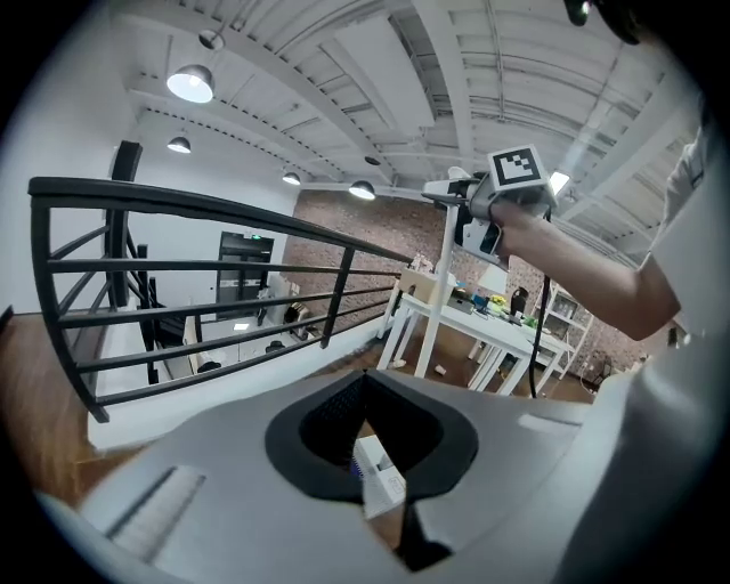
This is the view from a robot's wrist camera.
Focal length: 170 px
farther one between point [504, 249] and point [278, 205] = point [278, 205]
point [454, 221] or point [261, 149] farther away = point [261, 149]
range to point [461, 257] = 341 cm
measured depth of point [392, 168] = 374 cm
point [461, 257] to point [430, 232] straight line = 89 cm
